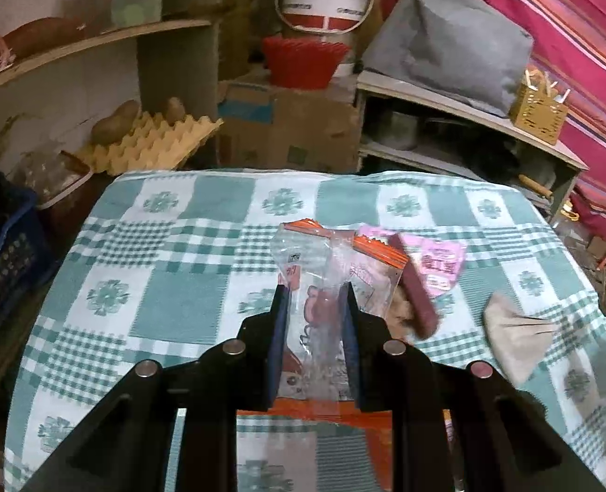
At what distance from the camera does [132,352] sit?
0.645ft

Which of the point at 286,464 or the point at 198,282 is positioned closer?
the point at 286,464

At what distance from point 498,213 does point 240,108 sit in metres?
0.611

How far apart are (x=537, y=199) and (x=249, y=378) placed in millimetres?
1010

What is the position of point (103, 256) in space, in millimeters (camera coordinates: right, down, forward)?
(-219, 16, 262)

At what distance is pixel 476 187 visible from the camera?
1.351ft

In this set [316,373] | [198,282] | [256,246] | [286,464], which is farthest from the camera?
[256,246]

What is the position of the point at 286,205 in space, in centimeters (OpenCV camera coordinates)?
(-2.0, -4.9, 34.7)

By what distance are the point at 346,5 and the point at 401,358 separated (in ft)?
3.036

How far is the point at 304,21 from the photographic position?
66.7cm

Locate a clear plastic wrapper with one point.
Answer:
(313, 280)

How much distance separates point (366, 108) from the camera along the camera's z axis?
0.768 meters

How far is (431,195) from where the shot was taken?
0.385 metres

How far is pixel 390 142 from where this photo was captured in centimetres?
80.7

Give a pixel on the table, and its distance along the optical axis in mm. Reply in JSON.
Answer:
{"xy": [181, 299], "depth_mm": 242}

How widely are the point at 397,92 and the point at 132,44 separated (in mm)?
727

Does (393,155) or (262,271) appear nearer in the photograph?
(262,271)

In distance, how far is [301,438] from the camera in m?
0.168

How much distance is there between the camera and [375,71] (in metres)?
0.782
